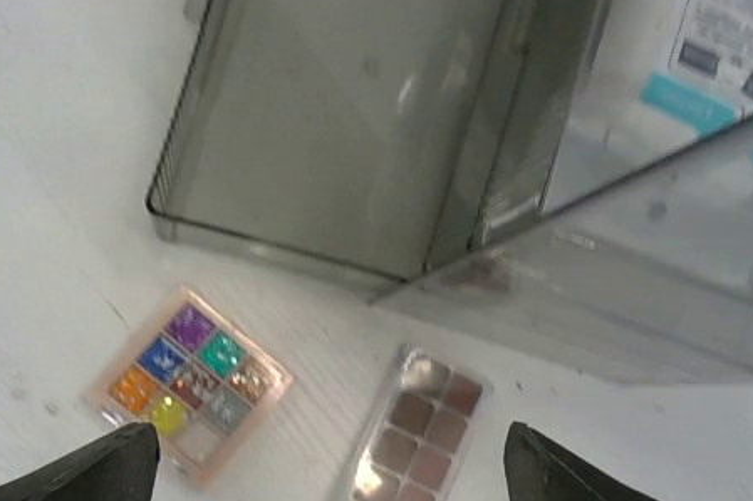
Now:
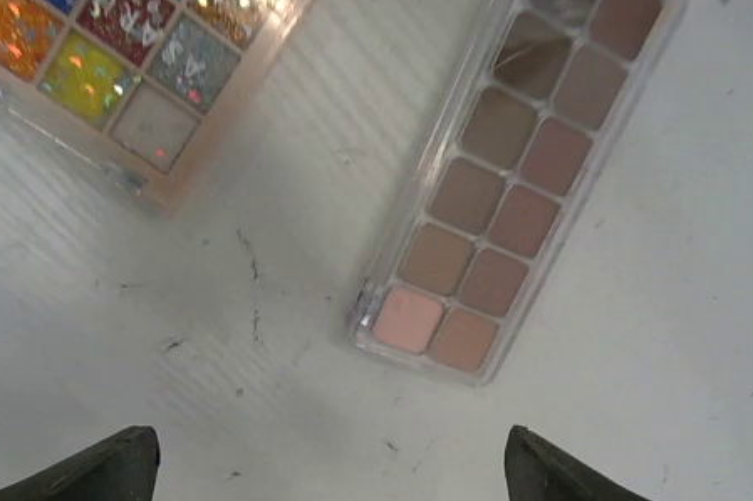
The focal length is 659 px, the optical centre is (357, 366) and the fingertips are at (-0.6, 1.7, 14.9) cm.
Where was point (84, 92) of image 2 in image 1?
[165, 422]
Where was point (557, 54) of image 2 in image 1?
[426, 412]
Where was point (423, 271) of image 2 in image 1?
out of view
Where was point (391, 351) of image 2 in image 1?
out of view
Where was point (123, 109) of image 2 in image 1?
[184, 432]
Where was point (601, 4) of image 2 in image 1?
[448, 388]
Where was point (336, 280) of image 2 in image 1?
out of view
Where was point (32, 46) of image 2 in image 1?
[142, 398]
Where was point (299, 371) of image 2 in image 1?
out of view
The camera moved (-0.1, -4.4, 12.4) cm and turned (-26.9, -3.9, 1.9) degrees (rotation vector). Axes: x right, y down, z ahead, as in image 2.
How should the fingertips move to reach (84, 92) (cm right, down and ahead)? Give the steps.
Match in image 1: (165, 422)
Lens distortion: small
With the camera's turn undone = (165, 422) rotated by (26.9, 3.9, -1.9) degrees = (198, 107)
Disparity in x = 198 − 84 = 114 px
Pixels from centre = 198 − 357 = -159 px
Depth = (focal length × move right − pixels from centre × move ahead) ÷ disparity = (659 × (-0.1) − (-159) × 12.4) ÷ 114 = (-65.9 − (-1971.6)) ÷ 114 = 1905.7 ÷ 114 = 16.7 cm
Right of the camera = (x − centre x) × depth ÷ focal length = (84 − 357) × 16.7 ÷ 659 = -6.9 cm
Down from the camera = (y − centre y) × depth ÷ focal length = (92 − 366) × 16.7 ÷ 659 = -6.9 cm
From the fingertips = (right, down, depth) − fingertips = (-6.9, -6.9, 16.7) − (-0.6, 1.7, 14.9) = (-6.3, -8.6, 1.8) cm
Would the fingertips close on that exact spot? no
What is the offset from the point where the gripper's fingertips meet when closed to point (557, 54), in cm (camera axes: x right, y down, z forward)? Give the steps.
Match in image 1: (426, 412)
Lens distortion: small
With the camera's turn undone = (426, 412) rotated by (26.9, 3.9, -1.9) degrees = (476, 83)
Disparity in x = 476 − 557 = -81 px
Pixels from centre = 476 − 357 = 119 px
Depth = (focal length × move right − pixels from centre × move ahead) ÷ disparity = (659 × (-0.1) − 119 × 12.4) ÷ (-81) = (-65.9 − 1475.6) ÷ (-81) = -1541.5 ÷ (-81) = 19.0 cm
Right of the camera ≈ 5.9 cm
Down from the camera ≈ -9.2 cm
From the fingertips = (right, down, depth) − fingertips = (5.9, -9.2, 19.0) − (-0.6, 1.7, 14.9) = (6.5, -10.9, 4.1) cm
Would the fingertips close on that exact spot? no
